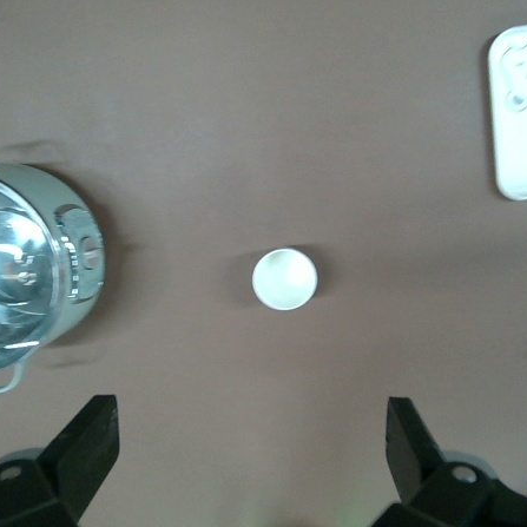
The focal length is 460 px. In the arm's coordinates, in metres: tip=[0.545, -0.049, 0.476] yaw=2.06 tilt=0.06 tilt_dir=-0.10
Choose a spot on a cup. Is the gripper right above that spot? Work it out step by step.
Cup: pixel (285, 278)
Spot straight below the gripper: (282, 257)
Error right in the image ≈ 0.004 m
Error up in the image ≈ -0.027 m
Image right, in the arm's axes = (cos(yaw), sin(yaw)) = (cos(2.06), sin(2.06)) = (-0.470, 0.883)
Image up, in the arm's axes = (-sin(yaw), cos(yaw)) = (-0.883, -0.470)
Move = error right · image right + error up · image up = 0.004 · (-0.470, 0.883) + (-0.027) · (-0.883, -0.470) = (0.022, 0.016) m
Goal = tip + move = (0.545, -0.049) + (0.022, 0.016) = (0.567, -0.033) m
Distance to move = √(0.022² + 0.016²) = 0.027 m
Lined up (within 0.02 m)? 0.027 ≥ 0.02, so no
